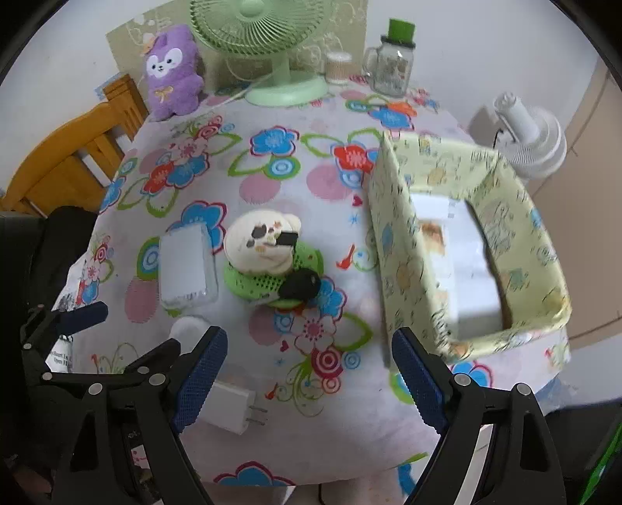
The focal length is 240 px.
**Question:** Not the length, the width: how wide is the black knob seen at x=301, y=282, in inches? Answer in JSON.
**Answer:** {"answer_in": 1.4}

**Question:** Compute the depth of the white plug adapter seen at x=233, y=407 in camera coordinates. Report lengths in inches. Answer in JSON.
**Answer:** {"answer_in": 6.5}

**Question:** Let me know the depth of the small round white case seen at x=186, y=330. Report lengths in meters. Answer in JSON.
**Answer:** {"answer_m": 0.205}

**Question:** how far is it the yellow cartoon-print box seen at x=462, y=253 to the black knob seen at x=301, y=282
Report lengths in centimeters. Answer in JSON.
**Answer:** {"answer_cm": 18.8}

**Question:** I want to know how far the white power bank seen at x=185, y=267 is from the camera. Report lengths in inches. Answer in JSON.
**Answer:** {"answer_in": 8.4}

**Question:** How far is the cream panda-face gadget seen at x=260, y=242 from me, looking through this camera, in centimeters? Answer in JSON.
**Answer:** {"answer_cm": 23.6}

